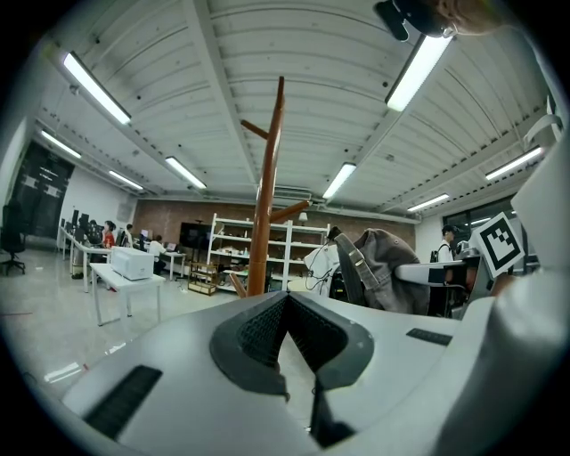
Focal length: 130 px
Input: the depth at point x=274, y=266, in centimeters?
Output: 319.1
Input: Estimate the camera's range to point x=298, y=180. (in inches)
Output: 117.3
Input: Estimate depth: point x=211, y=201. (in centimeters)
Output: 371.0
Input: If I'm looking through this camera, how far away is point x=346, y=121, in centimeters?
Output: 135.6
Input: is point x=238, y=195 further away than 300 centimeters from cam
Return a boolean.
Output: true
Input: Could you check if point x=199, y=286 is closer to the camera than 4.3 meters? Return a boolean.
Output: true
